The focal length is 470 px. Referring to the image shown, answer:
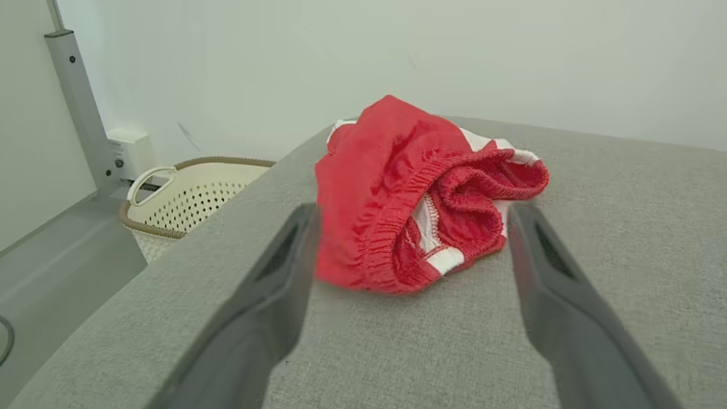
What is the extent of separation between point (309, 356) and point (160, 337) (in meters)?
0.089

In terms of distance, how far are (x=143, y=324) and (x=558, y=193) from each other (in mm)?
286

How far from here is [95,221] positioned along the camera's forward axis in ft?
3.107

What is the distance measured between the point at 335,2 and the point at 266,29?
0.414ft

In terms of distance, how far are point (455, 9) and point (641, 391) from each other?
2.057ft

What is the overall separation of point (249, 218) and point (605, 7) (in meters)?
0.496

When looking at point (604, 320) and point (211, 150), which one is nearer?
point (604, 320)

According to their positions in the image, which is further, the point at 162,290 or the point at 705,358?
the point at 162,290

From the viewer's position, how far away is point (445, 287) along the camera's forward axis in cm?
27.0

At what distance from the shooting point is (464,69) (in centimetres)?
64.2

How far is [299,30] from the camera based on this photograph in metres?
0.707

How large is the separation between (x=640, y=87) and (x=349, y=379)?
54.8 cm

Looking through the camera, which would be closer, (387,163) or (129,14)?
(387,163)

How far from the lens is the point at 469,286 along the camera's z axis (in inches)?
10.53

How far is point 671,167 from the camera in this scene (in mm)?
374

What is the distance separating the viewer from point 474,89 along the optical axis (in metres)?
0.649

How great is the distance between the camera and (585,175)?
0.364 meters

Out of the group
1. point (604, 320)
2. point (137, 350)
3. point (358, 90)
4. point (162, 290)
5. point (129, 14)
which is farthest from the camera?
point (129, 14)

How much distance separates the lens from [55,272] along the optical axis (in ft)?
2.870

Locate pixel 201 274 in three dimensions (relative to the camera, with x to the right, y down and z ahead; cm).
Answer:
(-10.4, 4.5, 31.5)

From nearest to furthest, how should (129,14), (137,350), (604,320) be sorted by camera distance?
(604,320), (137,350), (129,14)

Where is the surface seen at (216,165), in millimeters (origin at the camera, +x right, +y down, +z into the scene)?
(-258, -70, 846)

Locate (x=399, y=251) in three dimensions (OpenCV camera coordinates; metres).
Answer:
(0.021, 0.027, 0.272)
